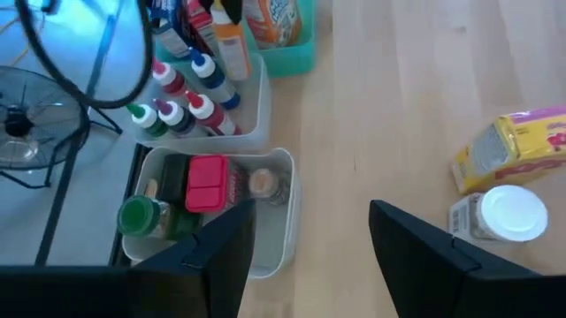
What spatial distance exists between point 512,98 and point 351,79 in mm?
204

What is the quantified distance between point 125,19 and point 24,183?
1255mm

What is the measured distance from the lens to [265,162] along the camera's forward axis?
36.1 centimetres

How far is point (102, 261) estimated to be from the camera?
4.489 feet

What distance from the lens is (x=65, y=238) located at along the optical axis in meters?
1.46

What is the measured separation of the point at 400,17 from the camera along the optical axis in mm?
436

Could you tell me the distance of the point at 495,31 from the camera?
392 millimetres

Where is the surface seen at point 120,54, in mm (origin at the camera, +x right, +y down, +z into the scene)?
(-1097, -717, 1886)

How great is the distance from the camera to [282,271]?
355mm

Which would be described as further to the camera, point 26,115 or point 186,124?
point 26,115

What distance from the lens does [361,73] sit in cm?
42.0

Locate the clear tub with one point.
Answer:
(266, 238)

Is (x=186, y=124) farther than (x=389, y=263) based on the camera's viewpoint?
Yes

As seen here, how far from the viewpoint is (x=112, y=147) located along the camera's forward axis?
1586 mm

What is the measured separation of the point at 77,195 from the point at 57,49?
50.11 inches

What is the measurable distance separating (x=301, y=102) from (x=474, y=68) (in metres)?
0.24

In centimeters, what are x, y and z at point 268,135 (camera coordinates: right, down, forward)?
(-2.5, -3.8, 41.7)

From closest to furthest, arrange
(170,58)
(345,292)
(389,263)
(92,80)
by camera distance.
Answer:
(389,263) < (345,292) < (170,58) < (92,80)
